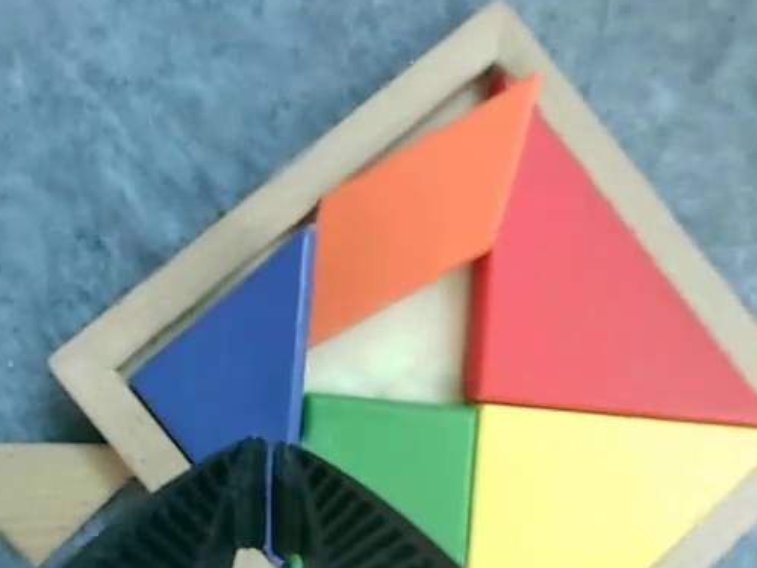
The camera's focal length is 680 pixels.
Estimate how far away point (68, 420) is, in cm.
15.0
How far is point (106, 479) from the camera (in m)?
0.142
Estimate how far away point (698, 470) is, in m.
0.147
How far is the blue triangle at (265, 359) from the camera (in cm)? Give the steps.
True span ≈ 2.7 cm
Endpoints: (215, 300), (302, 404)
Apparent span = √((302 - 215)² + (404 - 300)²) = 136 px
Distance from the camera = focal length · true span / apparent span = 680 · 2.7 / 136 = 13.5 cm
